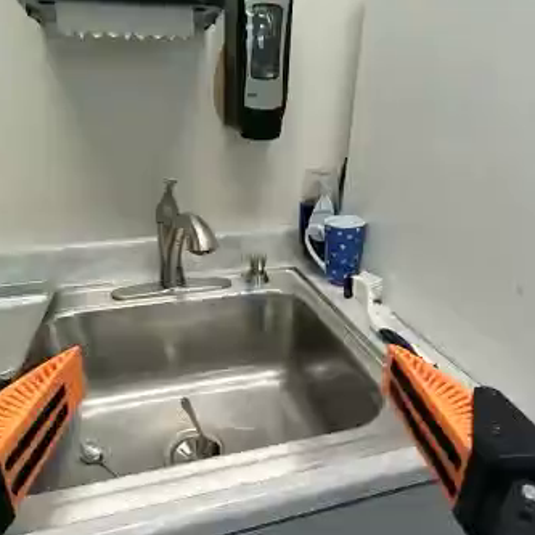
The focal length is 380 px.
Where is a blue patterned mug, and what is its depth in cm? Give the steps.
Location: (343, 230)
Edge pixels: (325, 224), (359, 266)
Size in pixels = √((359 − 325)² + (266 − 224)²) = 54 px
Real size ≈ 12.1 cm
Depth = focal length × real size ÷ size in pixels = 380 × 12.1 ÷ 54 = 85.1 cm
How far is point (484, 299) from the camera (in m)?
0.548
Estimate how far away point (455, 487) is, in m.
0.124
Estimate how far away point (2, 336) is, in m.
0.686
